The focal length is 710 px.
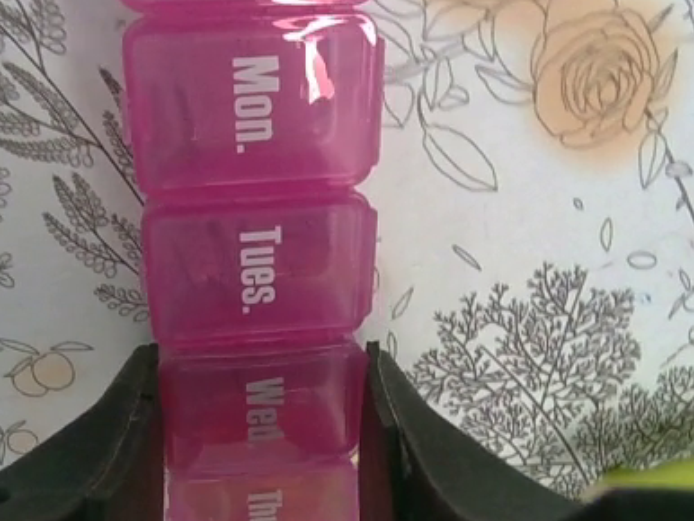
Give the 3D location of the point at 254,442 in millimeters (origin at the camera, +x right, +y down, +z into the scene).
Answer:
(-17, 34, 129)

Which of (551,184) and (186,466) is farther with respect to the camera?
(551,184)

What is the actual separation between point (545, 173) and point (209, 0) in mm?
81

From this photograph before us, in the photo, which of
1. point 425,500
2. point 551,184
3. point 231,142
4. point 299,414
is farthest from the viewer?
point 551,184

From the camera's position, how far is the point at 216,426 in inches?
4.95

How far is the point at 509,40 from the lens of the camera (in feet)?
0.449

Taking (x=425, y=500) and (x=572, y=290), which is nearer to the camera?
(x=425, y=500)

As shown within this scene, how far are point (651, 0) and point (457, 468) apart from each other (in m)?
0.101

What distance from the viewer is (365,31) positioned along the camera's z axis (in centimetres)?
10.8

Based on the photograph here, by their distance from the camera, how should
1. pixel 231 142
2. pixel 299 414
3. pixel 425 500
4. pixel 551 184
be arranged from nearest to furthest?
pixel 425 500 < pixel 231 142 < pixel 299 414 < pixel 551 184

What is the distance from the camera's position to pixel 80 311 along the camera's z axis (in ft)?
0.460

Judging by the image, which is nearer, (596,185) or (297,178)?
(297,178)

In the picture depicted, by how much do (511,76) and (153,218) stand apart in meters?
0.074

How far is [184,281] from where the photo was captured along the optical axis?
0.116 meters

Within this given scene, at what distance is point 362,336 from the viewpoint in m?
0.157

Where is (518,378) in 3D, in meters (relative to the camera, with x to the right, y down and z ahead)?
(0.041, 0.028, 0.173)

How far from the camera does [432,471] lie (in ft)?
0.276

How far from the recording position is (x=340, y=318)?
0.411 ft

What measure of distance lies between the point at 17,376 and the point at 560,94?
0.411 feet

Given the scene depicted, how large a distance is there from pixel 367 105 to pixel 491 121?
0.128ft

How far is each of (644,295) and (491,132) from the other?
58mm

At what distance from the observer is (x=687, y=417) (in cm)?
19.0

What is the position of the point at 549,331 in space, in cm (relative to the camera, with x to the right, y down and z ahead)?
(4.6, 1.7, 16.8)
